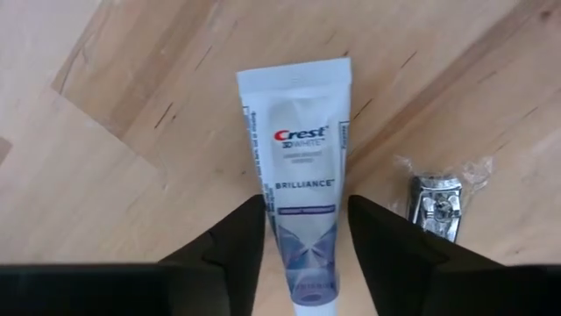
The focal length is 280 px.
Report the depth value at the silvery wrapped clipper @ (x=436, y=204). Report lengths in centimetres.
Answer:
approximately 9.8 cm
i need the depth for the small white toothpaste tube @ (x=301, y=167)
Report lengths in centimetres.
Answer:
approximately 8.9 cm
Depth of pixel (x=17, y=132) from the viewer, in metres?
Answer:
approximately 0.100 m
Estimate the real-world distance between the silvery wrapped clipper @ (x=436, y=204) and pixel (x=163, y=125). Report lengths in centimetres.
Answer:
approximately 9.9 cm
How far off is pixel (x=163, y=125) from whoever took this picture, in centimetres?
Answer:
approximately 9.9 cm
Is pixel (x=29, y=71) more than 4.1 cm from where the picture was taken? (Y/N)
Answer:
Y
